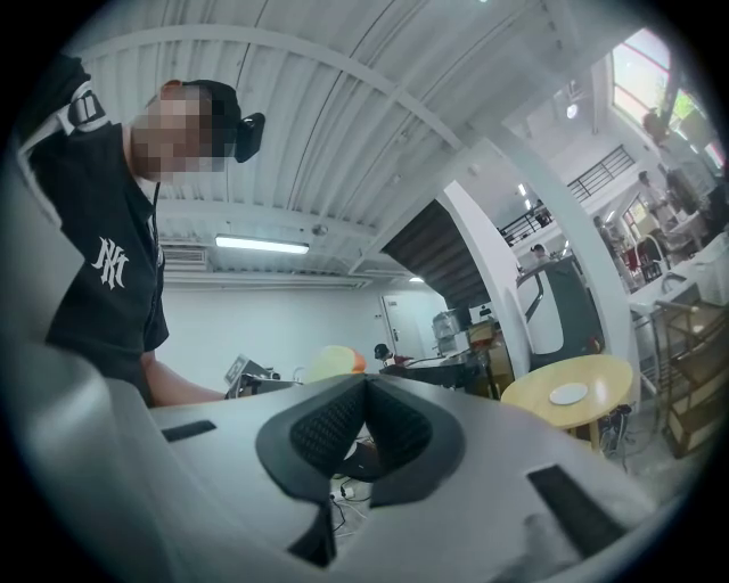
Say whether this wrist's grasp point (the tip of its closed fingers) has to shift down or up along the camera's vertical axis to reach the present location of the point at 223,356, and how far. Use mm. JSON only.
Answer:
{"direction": "down", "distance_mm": 1028}

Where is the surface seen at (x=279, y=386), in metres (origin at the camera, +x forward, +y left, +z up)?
(0.236, 0.133, -0.154)

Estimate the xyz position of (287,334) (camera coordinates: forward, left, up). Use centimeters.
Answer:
(287.3, 135.6, -80.6)

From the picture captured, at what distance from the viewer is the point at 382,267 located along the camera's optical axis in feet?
11.966

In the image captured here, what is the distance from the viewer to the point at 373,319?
390.4 centimetres

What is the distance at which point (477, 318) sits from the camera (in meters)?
2.052

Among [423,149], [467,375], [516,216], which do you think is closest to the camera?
[467,375]

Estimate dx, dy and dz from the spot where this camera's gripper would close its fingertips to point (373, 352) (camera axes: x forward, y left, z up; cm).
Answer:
(343.9, -20.4, -130.1)

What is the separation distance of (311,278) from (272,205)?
161.8cm

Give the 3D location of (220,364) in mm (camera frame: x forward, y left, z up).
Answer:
(2115, 2251, -1195)

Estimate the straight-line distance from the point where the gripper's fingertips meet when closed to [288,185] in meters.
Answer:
2.064

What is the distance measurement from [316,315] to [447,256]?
8.633 feet

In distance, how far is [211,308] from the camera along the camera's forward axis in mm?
2353

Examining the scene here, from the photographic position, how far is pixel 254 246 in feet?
5.984

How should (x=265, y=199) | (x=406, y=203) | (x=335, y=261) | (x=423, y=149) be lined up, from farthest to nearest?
1. (x=335, y=261)
2. (x=406, y=203)
3. (x=265, y=199)
4. (x=423, y=149)

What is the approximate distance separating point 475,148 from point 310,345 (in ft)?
11.913

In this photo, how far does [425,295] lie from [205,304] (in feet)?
17.649

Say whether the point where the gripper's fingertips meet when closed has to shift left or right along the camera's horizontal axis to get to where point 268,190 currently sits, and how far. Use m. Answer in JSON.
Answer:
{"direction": "left", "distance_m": 1.029}

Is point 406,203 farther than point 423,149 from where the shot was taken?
Yes

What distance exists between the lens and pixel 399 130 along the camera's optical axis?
1257 millimetres

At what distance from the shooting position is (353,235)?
7.884 feet

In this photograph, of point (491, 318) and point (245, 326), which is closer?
point (491, 318)

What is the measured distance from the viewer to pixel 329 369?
0.723ft

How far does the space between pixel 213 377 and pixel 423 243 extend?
3978 millimetres

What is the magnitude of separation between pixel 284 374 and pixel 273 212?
245.6cm

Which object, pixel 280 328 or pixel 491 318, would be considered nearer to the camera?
pixel 491 318

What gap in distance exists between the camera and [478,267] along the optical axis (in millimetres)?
1489
